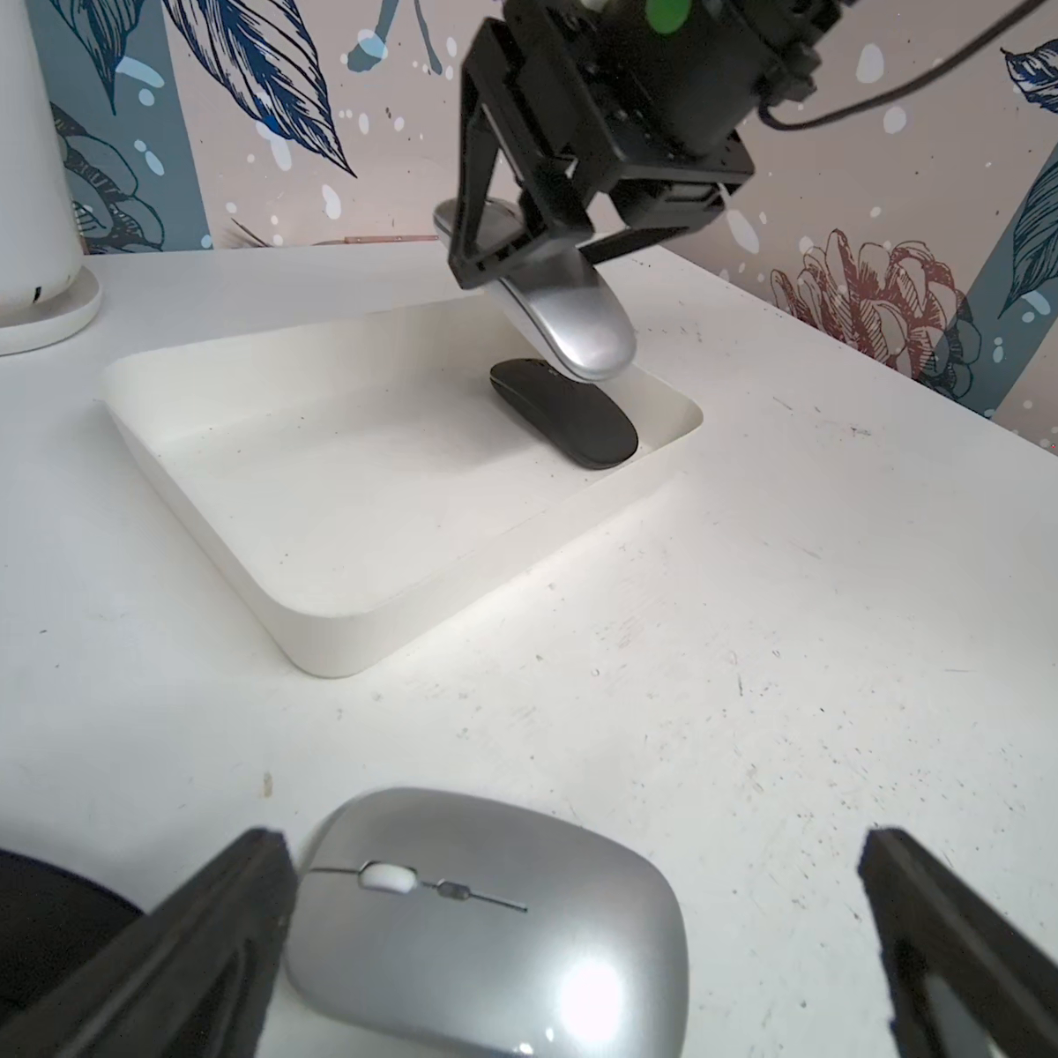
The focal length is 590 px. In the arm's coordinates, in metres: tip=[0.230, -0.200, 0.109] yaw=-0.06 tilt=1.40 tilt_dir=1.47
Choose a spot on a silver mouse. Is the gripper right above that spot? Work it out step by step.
Silver mouse: at (487, 923)
Going straight down, the gripper lands at: (509, 1023)
Offset right in the image ~ -0.008 m
Offset up in the image ~ 0.020 m
Image right, in the arm's axes = (cos(yaw), sin(yaw)) = (cos(-0.06), sin(-0.06)) = (0.998, -0.060)
Image up, in the arm's axes = (-sin(yaw), cos(yaw)) = (0.060, 0.998)
Move = offset right * image right + offset up * image up = -0.008 * (0.998, -0.060) + 0.020 * (0.060, 0.998) = (-0.007, 0.020) m
Goal = tip + move = (0.230, -0.200) + (-0.007, 0.020) = (0.223, -0.180) m
Distance to move = sqrt((-0.007)**2 + 0.020**2) = 0.021 m
Lined up (within 0.02 m)? 0.021 >= 0.02, so no
